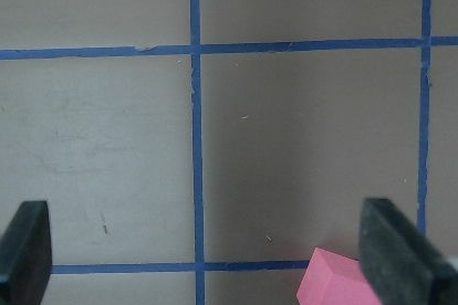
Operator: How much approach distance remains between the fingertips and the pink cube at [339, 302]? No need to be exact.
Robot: Still 30 cm.
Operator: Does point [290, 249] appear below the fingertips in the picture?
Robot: Yes.
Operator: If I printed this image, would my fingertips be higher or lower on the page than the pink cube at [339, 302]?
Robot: In the image, the fingertips appear higher than the pink cube at [339, 302].
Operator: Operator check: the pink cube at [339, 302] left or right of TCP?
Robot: Right.
